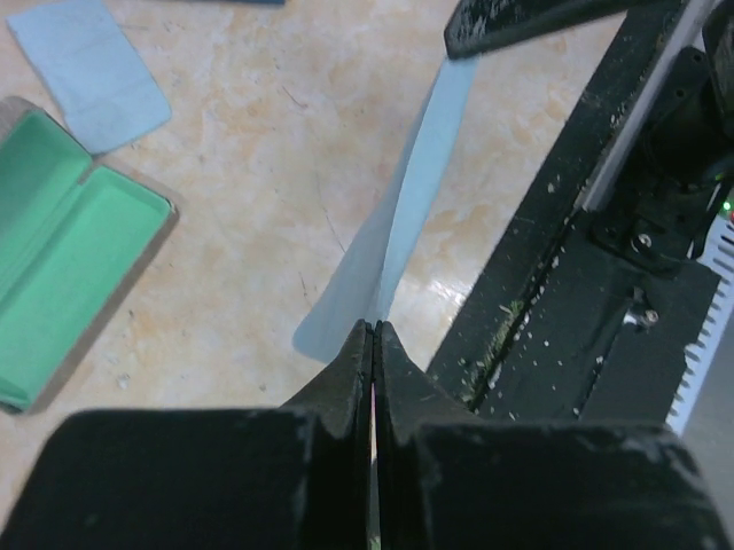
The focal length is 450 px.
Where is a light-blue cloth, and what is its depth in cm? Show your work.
Pixel: (98, 79)
Edges: (50, 91), (129, 44)
Size in pixels = √((129 - 50)² + (91 - 44)²) = 92 px
Physical size ≈ 6.7 cm
Distance = focal length × physical size / size in pixels = 450 × 6.7 / 92 = 32.8 cm
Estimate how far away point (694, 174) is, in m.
0.310
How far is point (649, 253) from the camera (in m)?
0.316
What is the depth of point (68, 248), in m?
0.303
